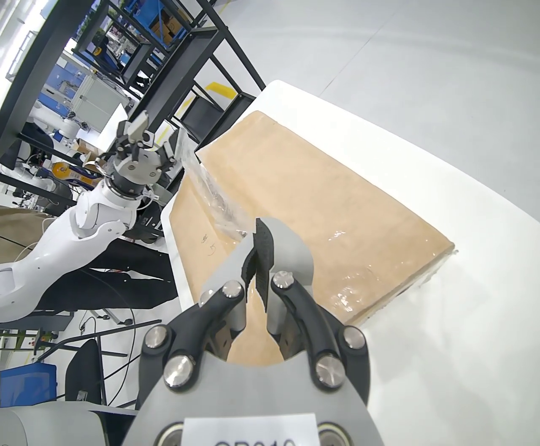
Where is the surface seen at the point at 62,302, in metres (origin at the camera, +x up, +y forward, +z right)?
(-0.280, 0.672, -0.697)

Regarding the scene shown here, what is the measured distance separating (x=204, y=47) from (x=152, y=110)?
0.931ft

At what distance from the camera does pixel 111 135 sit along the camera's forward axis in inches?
60.17

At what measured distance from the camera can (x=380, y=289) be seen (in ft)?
0.475

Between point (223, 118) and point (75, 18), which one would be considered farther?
point (223, 118)

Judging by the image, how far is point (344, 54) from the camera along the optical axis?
118.7cm

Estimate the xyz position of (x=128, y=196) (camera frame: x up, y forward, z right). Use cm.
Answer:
(4.8, 39.1, -26.2)

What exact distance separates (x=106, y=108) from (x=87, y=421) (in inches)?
148.47

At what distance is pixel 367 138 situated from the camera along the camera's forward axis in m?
0.368

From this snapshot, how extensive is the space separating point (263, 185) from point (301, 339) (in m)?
0.197

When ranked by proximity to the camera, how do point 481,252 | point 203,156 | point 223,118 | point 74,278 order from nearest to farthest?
point 481,252 → point 203,156 → point 74,278 → point 223,118

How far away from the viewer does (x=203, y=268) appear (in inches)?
10.44

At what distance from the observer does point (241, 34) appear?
2.010m

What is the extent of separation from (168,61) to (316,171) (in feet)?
3.060

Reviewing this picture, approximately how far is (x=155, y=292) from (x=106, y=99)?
10.890 ft

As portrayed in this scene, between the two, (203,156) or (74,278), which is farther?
(74,278)

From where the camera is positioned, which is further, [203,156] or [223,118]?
[223,118]

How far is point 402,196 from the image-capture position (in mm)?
304

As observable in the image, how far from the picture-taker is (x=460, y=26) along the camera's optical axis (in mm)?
864

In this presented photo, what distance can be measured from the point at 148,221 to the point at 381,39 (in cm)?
183.1

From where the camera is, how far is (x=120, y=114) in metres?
1.566

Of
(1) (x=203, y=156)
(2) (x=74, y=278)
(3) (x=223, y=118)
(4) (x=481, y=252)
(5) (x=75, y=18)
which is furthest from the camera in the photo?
(3) (x=223, y=118)

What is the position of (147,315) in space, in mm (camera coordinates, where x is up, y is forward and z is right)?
(-667, 1427, -823)
